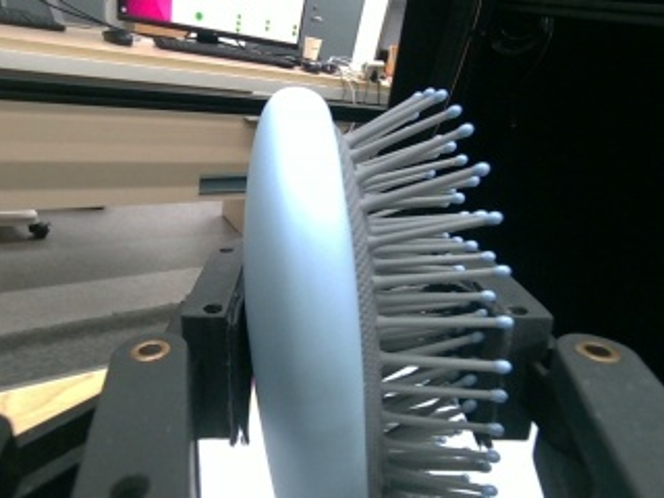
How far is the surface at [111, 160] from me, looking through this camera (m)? 1.173 m
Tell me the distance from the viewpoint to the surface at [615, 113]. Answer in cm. 110.7 cm
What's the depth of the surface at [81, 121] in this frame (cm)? 107.9 cm
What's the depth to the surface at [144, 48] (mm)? 1185 mm
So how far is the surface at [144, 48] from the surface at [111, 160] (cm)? 31.9 cm
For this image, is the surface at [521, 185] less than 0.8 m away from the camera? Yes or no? No
